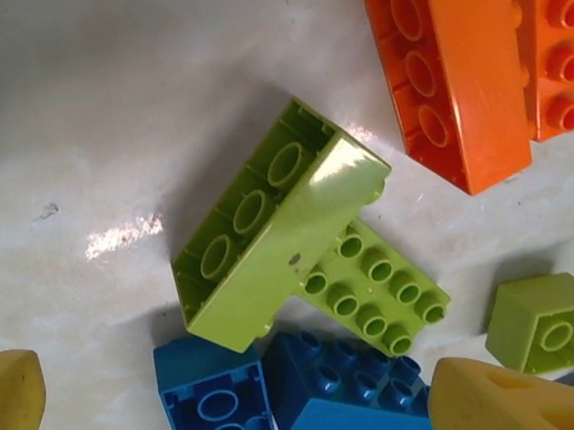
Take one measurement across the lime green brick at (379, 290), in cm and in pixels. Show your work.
Actual size ≈ 3.1 cm
Opposite edges: (349, 329), (405, 258)
Size in the image = √((405 − 349)² + (329 − 258)²) = 90 px
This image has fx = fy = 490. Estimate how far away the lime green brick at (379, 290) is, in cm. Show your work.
Depth = focal length × actual size ÷ size in the image = 490 × 3.1 ÷ 90 = 16.9 cm
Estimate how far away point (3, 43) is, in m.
0.116
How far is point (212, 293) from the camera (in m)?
0.124
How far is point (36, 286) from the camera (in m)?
0.145
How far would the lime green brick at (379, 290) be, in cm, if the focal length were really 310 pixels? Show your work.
Depth = focal length × actual size ÷ size in the image = 310 × 3.1 ÷ 90 = 10.7 cm
